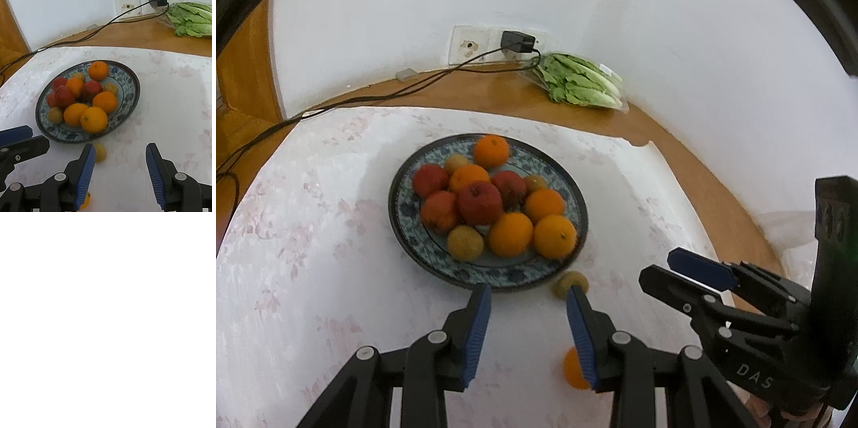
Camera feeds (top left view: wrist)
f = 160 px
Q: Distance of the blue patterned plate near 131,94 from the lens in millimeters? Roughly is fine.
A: Estimated at 230 millimeters.
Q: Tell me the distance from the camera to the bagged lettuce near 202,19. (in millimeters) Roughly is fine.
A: The bagged lettuce near 202,19 sits about 311 millimeters away.
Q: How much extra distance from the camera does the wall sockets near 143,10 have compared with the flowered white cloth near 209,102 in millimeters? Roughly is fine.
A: Just about 271 millimeters.
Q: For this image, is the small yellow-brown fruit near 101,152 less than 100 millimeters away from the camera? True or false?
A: false
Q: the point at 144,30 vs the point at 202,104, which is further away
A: It would be the point at 144,30.
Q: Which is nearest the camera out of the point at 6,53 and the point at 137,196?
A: The point at 137,196 is nearer the lens.
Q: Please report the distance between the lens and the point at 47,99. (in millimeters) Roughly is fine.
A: It's roughly 240 millimeters from the lens.
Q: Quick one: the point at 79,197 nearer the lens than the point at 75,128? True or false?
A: true
